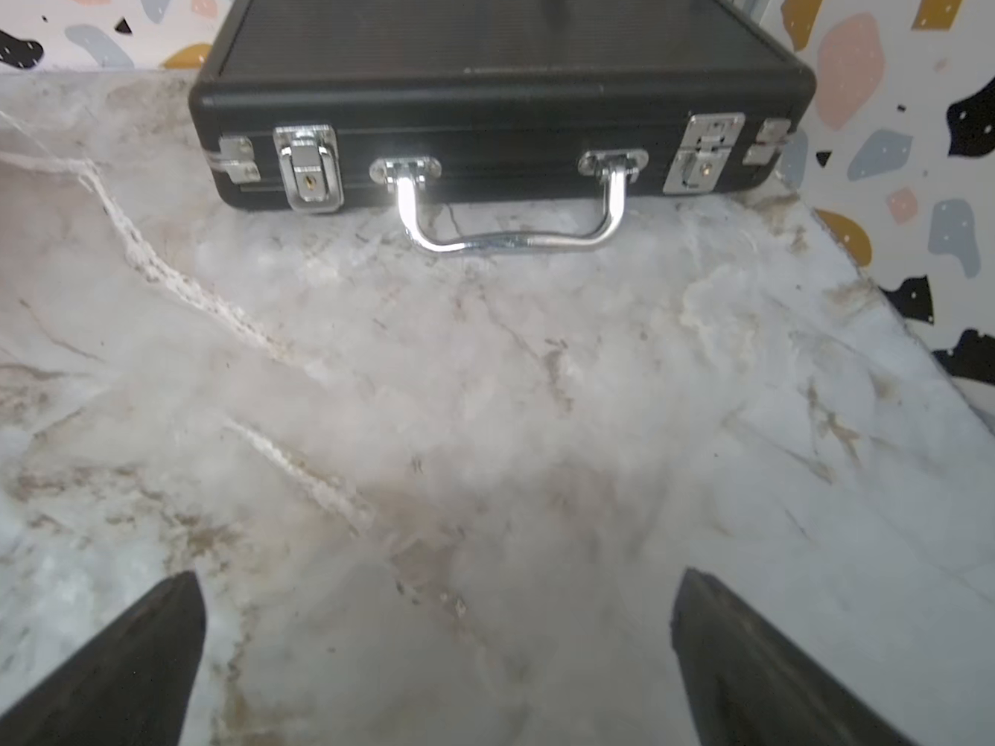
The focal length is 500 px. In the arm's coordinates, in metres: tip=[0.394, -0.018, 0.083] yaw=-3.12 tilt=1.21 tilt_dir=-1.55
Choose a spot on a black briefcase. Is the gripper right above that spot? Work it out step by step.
Black briefcase: pixel (404, 75)
Going straight down, the gripper lands at: (441, 675)
Offset right in the picture ≈ -0.020 m
Offset up in the picture ≈ 0.203 m
Picture right, in the arm's axes = (cos(yaw), sin(yaw)) = (cos(-3.12), sin(-3.12)) = (-1.000, -0.022)
Picture up, in the arm's axes = (-sin(yaw), cos(yaw)) = (0.022, -1.000)
Move = offset right × picture right + offset up × picture up = -0.020 × (-1.000, -0.022) + 0.203 × (0.022, -1.000) = (0.024, -0.203) m
New position = tip + move = (0.394, -0.018) + (0.024, -0.203) = (0.418, -0.221) m
Distance to move = √(0.024² + (-0.203)²) = 0.204 m
Lined up (within 0.02 m)? 0.204 ≥ 0.02, so no
